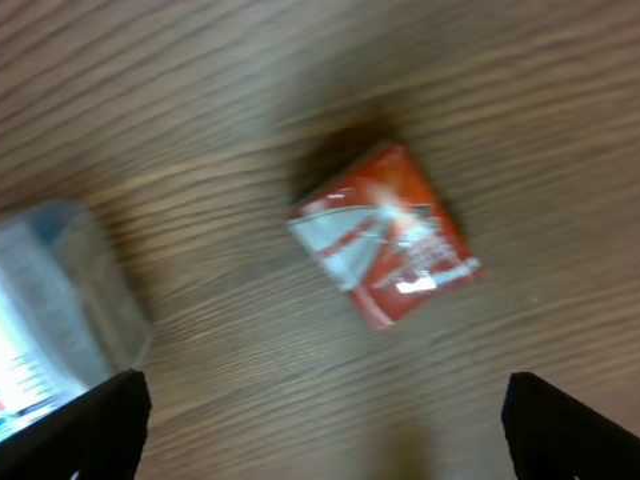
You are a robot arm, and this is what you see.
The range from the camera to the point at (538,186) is 25 cm.
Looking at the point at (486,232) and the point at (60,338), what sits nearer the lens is the point at (60,338).
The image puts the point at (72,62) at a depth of 23 cm.
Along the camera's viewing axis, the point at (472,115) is 23 cm out.
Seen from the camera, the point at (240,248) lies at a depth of 27 cm.
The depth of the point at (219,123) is 24 cm.
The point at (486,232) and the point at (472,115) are 7 cm apart.
